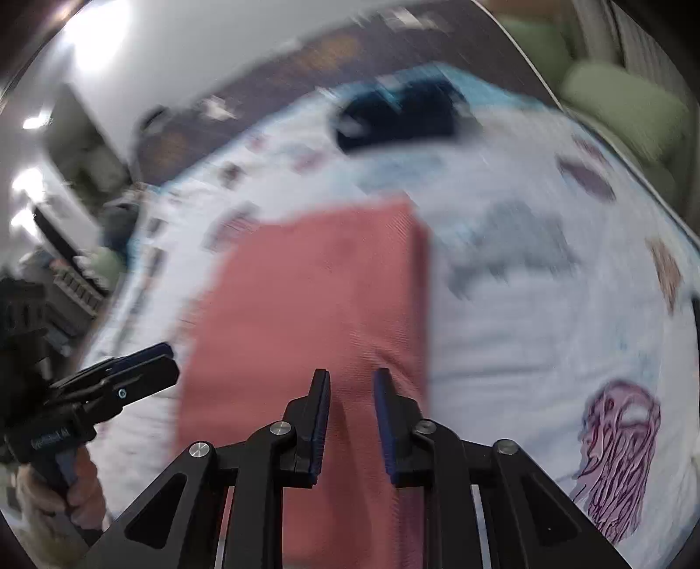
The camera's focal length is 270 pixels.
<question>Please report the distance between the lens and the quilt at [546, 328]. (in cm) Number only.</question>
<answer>12.8</answer>
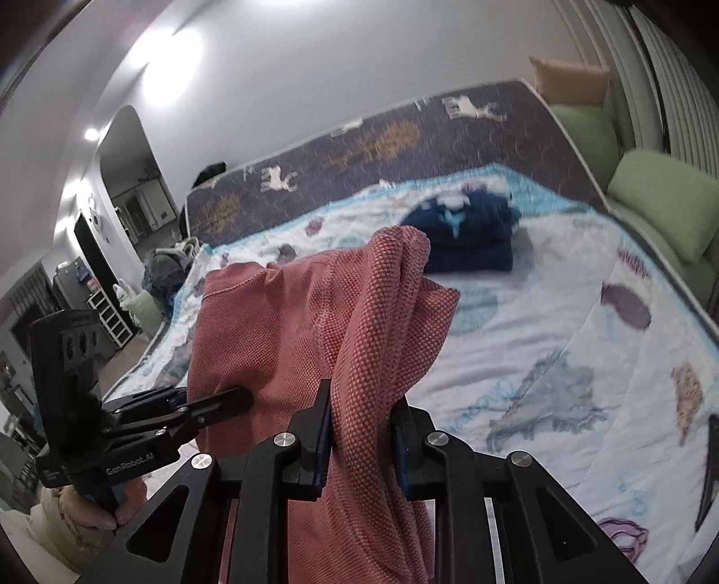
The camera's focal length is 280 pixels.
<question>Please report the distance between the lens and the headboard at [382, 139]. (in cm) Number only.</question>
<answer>98.0</answer>
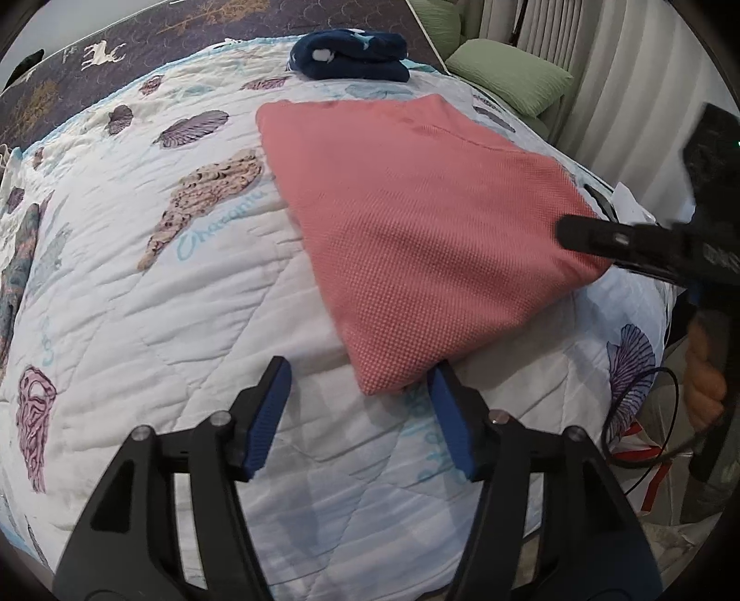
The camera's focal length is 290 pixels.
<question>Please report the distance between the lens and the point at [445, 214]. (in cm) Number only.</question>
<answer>13.3</answer>
